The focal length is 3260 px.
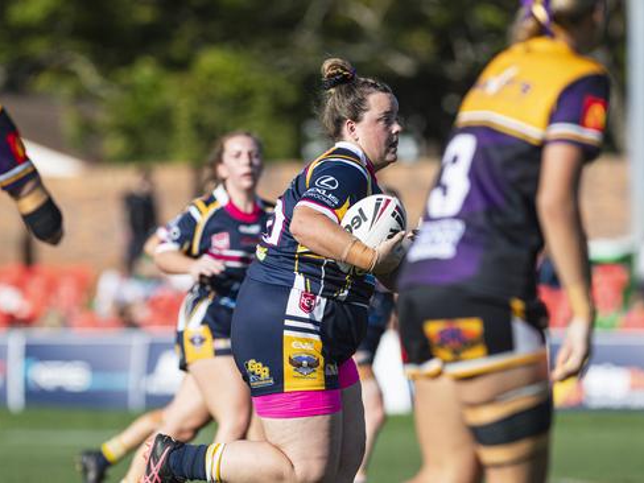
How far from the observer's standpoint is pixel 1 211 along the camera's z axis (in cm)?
6219

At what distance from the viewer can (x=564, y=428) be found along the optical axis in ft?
102

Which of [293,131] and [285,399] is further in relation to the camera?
[293,131]

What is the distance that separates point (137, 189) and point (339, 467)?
139 feet

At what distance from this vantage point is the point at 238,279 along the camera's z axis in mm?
17453

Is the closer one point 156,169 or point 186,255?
point 186,255

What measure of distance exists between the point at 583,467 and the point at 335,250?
42.0 feet

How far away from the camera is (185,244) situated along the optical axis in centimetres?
1773

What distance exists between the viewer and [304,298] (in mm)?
12766

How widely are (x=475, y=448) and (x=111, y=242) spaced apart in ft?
168

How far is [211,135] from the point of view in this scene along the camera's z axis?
6600cm

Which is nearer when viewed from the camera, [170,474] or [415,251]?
[415,251]

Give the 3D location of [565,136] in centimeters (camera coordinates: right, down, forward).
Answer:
(70, -30, 939)

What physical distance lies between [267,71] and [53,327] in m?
35.1

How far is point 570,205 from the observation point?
9383 millimetres

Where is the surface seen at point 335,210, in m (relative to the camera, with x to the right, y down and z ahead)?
(0.05, -0.12, 12.14)

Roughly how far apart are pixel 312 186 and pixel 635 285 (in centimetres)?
3005

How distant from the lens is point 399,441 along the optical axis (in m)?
29.0

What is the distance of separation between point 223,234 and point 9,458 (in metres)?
9.01

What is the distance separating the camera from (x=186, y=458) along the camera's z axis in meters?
13.6

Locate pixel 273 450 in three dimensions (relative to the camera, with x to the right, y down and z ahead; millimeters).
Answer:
(-189, 822, 12805)

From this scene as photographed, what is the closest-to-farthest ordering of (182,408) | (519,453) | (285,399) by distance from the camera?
(519,453), (285,399), (182,408)

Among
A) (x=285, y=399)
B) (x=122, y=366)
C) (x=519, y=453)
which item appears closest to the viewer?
(x=519, y=453)
